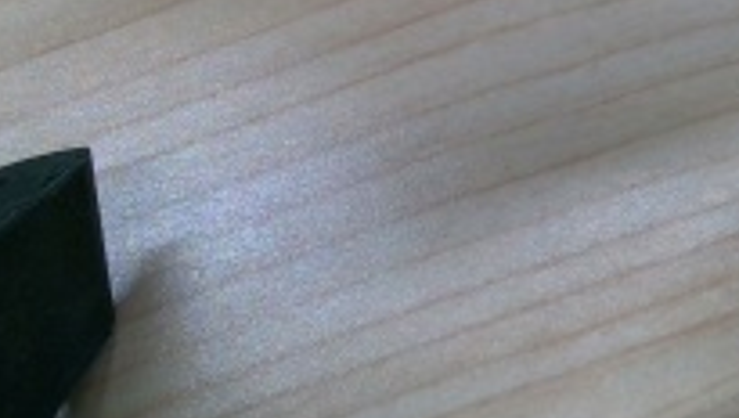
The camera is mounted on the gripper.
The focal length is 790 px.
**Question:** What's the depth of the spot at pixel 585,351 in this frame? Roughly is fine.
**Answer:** 12 centimeters

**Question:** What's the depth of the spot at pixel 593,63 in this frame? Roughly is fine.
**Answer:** 14 centimeters

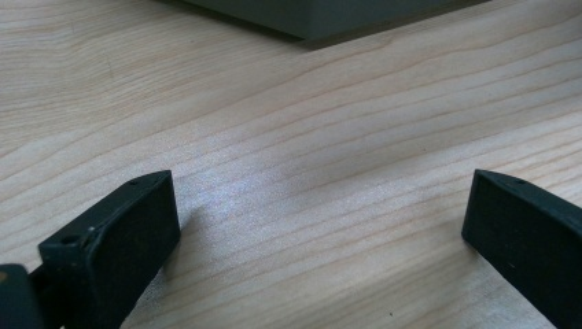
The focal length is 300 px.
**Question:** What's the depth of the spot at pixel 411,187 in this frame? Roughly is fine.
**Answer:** 13 centimeters

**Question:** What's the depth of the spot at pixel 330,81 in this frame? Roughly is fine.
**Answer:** 16 centimeters

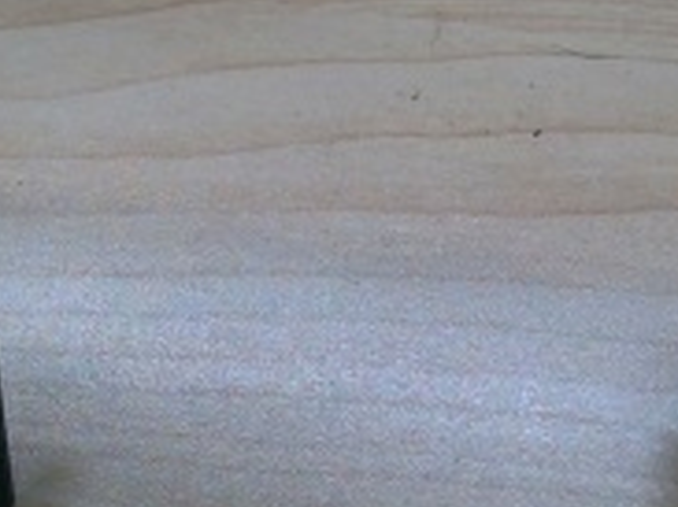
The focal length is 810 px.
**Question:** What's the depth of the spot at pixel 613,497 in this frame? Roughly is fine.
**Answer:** 12 centimeters

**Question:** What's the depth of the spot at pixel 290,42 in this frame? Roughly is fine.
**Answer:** 18 centimeters

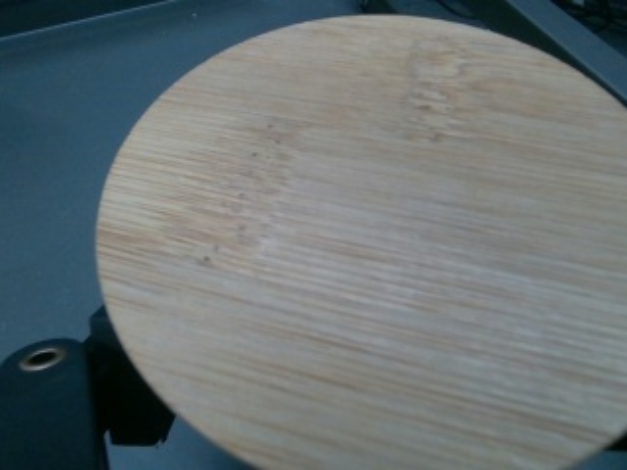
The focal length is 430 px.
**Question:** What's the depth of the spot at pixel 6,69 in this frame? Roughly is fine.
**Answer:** 23 centimeters

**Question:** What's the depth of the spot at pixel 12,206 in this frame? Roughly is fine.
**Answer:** 17 centimeters

